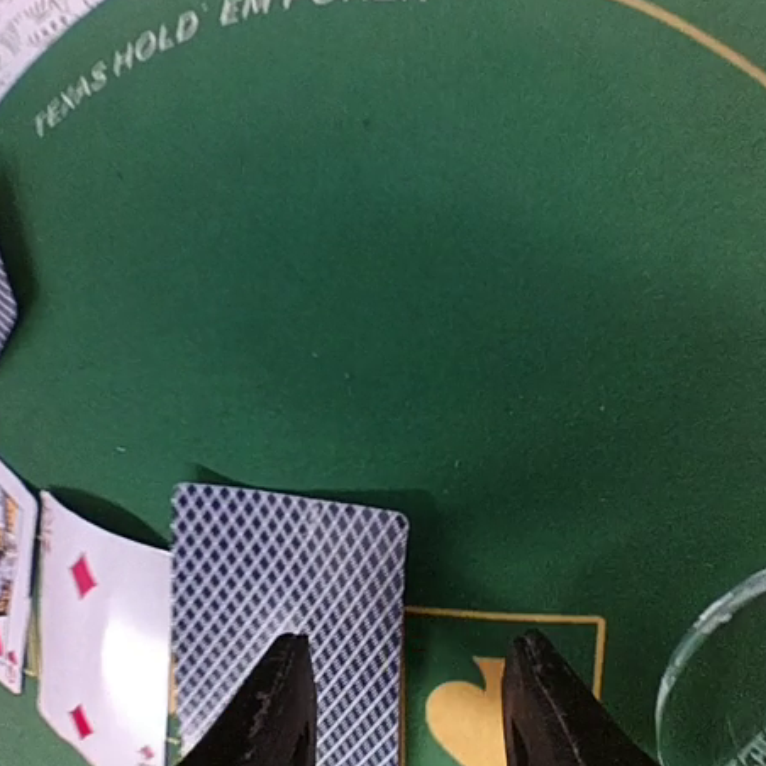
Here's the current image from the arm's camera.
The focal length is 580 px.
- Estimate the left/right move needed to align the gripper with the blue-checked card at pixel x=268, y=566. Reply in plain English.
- I need to move sideways to line up with the blue-checked card at pixel x=268, y=566, and the move is 31 mm left.
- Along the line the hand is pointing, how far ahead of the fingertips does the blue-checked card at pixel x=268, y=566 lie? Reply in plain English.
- Looking down the gripper's axis, the fingertips are behind the blue-checked card at pixel x=268, y=566 by 28 mm.
